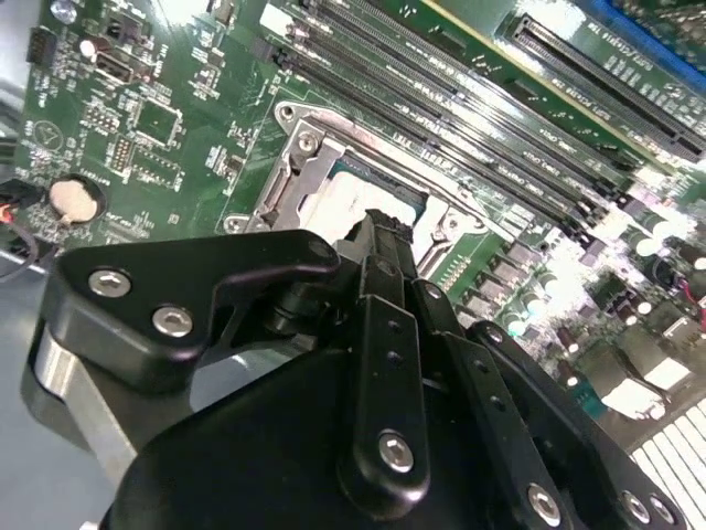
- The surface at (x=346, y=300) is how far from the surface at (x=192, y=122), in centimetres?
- 11.4 centimetres.
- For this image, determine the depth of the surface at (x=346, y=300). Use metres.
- 0.111 metres.
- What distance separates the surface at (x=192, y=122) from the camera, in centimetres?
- 17.7 centimetres.
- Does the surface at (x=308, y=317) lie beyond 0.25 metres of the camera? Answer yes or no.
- No.
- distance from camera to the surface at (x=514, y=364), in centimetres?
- 10.8 centimetres.
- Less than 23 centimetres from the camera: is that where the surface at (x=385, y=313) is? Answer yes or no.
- Yes.
